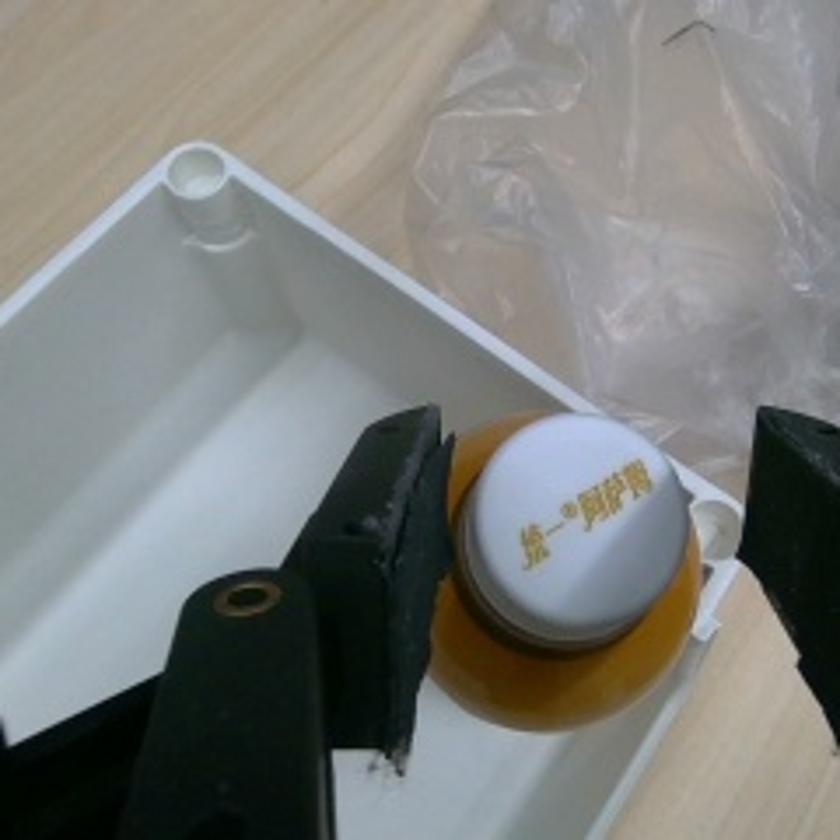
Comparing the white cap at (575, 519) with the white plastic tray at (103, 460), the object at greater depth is the white plastic tray.
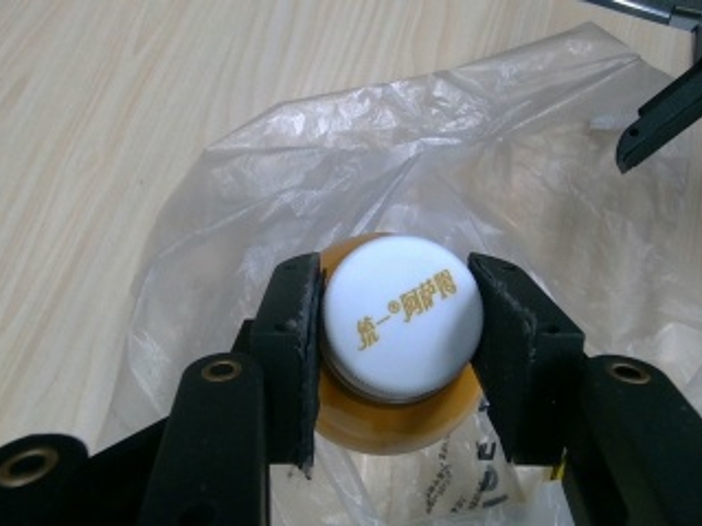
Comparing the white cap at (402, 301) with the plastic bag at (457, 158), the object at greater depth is the plastic bag.
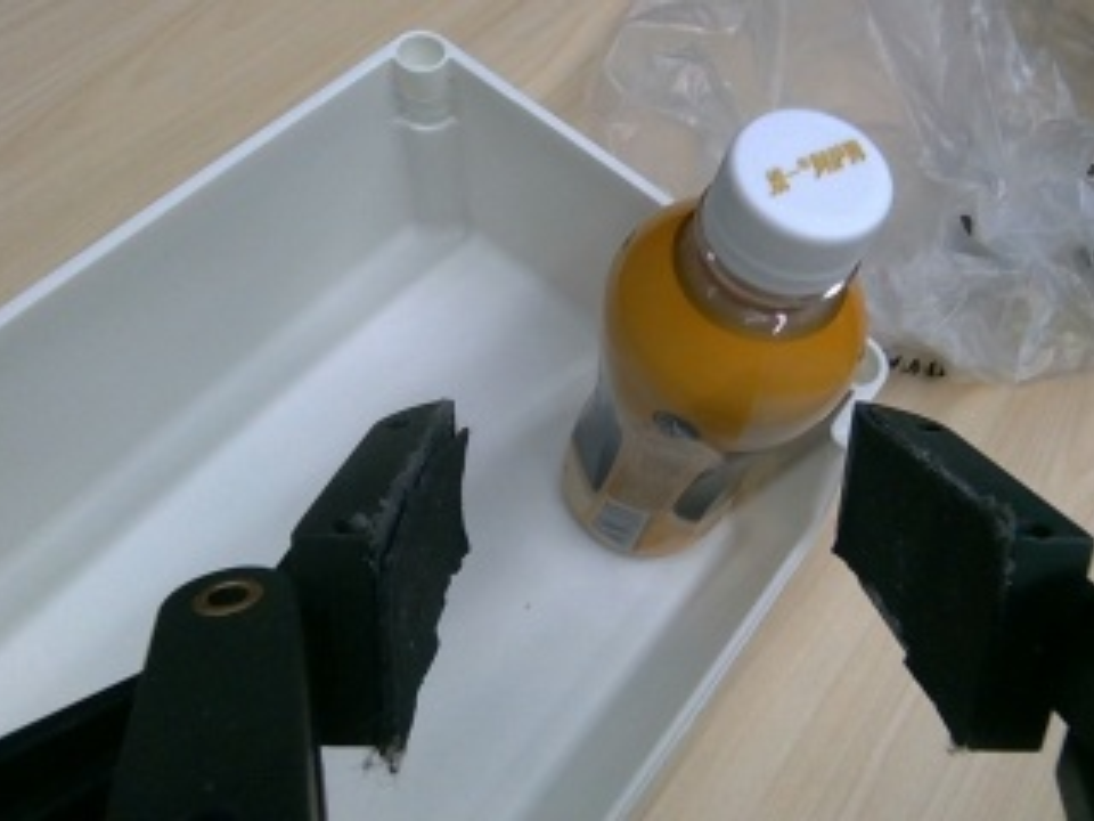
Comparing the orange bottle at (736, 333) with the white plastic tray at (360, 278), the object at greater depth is the white plastic tray.
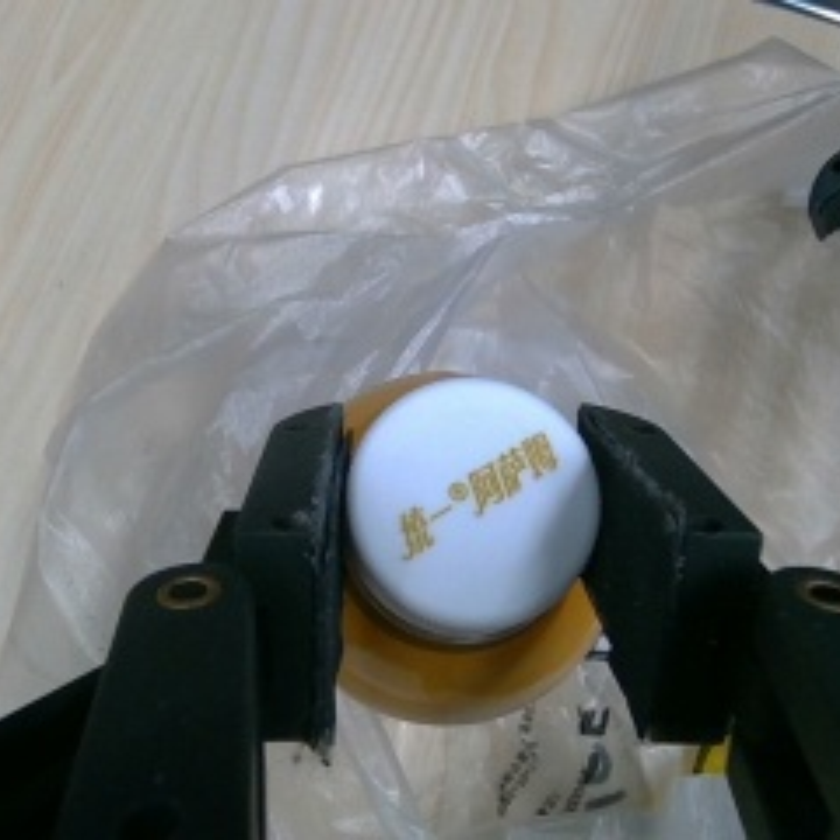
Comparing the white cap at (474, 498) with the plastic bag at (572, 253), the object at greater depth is the plastic bag.
